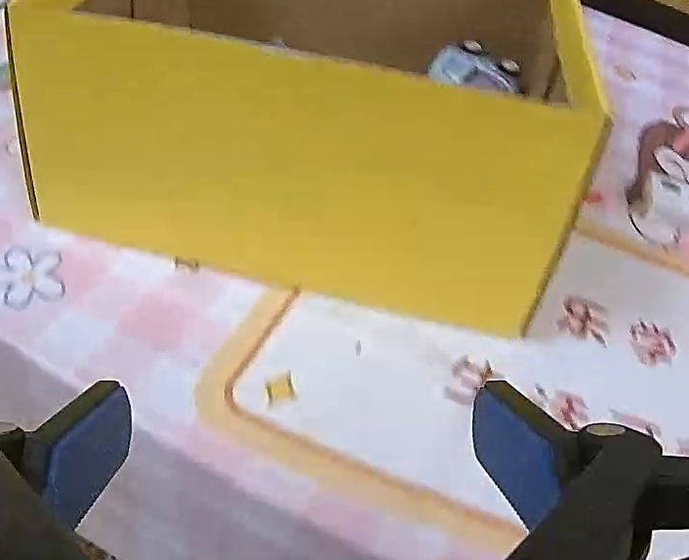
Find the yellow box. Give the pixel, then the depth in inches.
<305, 168>, 11.1 in
